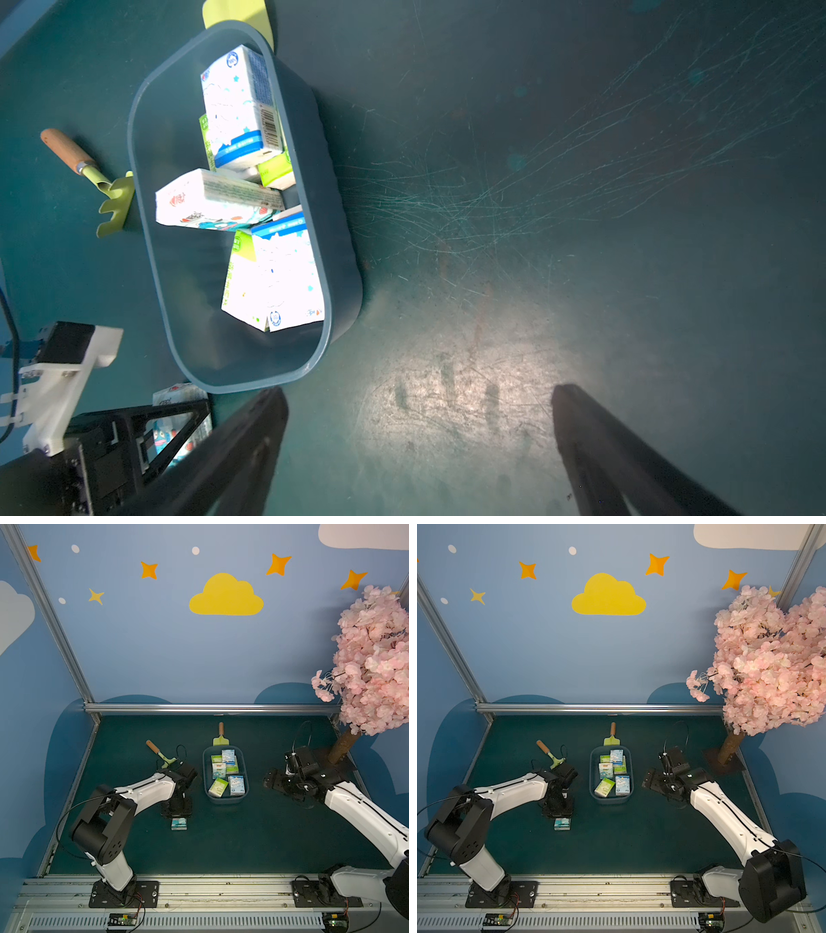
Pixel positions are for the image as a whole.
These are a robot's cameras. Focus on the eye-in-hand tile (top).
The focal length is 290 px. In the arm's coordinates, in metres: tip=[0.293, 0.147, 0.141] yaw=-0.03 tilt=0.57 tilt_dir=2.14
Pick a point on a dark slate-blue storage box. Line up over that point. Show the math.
Dark slate-blue storage box: pixel (342, 250)
Going straight down, the gripper lands at: (472, 316)
Offset right in the picture ≈ -0.093 m
Offset up in the picture ≈ 0.046 m
Picture right, in the arm's axes = (cos(yaw), sin(yaw)) = (cos(-0.03), sin(-0.03)) = (1.000, -0.030)
Picture up, in the arm's axes = (-sin(yaw), cos(yaw)) = (0.030, 1.000)
Move = offset right * picture right + offset up * picture up = -0.093 * (1.000, -0.030) + 0.046 * (0.030, 1.000) = (-0.092, 0.049) m
Goal = tip + move = (0.293, 0.147) + (-0.092, 0.049) = (0.201, 0.196) m
Length of the move = sqrt((-0.092)^2 + 0.049^2) = 0.104 m
Lined up already (within 0.02 m)? 0.104 >= 0.02, so no
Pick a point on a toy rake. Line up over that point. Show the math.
Toy rake: pixel (115, 196)
Going straight down, the gripper lands at: (472, 316)
Offset right in the picture ≈ -0.411 m
Offset up in the picture ≈ 0.100 m
Picture right, in the arm's axes = (cos(yaw), sin(yaw)) = (cos(-0.03), sin(-0.03)) = (1.000, -0.030)
Picture up, in the arm's axes = (-sin(yaw), cos(yaw)) = (0.030, 1.000)
Move = offset right * picture right + offset up * picture up = -0.411 * (1.000, -0.030) + 0.100 * (0.030, 1.000) = (-0.408, 0.112) m
Goal = tip + move = (0.293, 0.147) + (-0.408, 0.112) = (-0.115, 0.259) m
Length of the move = sqrt((-0.408)^2 + 0.112^2) = 0.423 m
Lined up already (within 0.02 m)? 0.423 >= 0.02, so no
